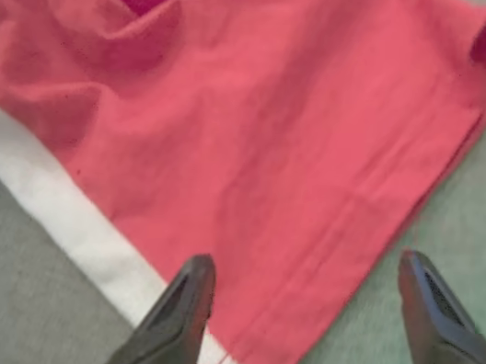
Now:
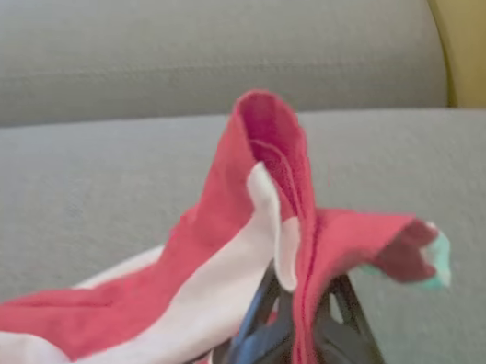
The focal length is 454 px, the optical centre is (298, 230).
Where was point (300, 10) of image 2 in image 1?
out of view
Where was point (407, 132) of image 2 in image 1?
out of view
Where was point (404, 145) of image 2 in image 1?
out of view
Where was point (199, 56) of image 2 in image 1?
out of view
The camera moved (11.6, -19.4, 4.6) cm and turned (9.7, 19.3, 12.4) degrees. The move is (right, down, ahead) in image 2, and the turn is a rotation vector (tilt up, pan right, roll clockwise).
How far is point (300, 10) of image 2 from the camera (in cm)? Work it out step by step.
Match in image 1: out of view, so can't triangulate
Estimated depth ≈ 45.2 cm
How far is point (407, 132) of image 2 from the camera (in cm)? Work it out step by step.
Match in image 1: out of view, so can't triangulate
Estimated depth ≈ 32.0 cm
